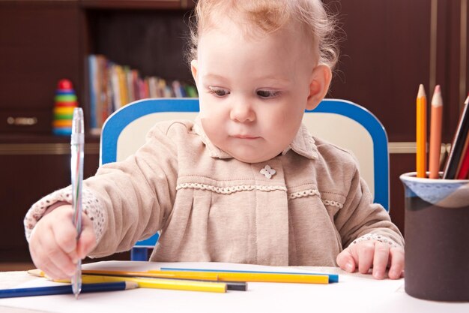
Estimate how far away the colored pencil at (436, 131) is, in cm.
76.3
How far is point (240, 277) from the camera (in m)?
0.838
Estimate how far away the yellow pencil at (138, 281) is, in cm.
80.9
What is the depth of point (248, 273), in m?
0.856
